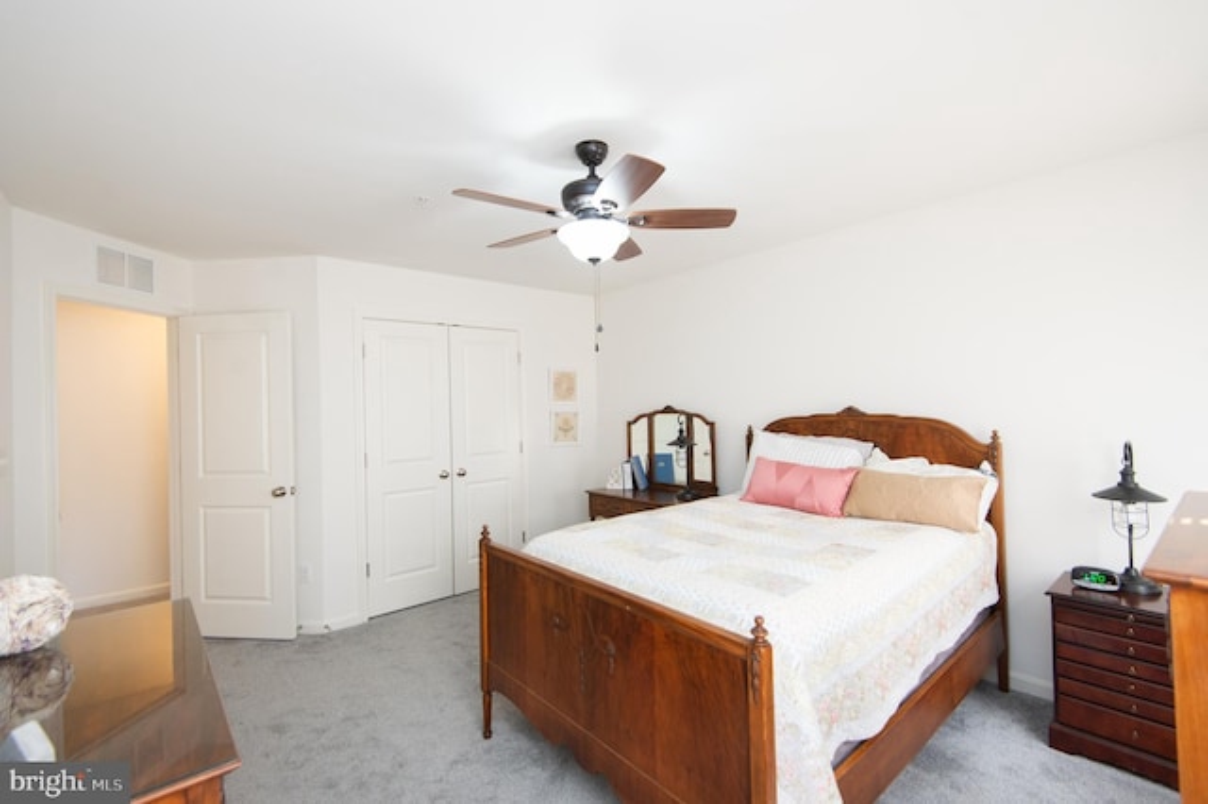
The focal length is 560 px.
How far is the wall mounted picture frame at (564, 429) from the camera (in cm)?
501.2
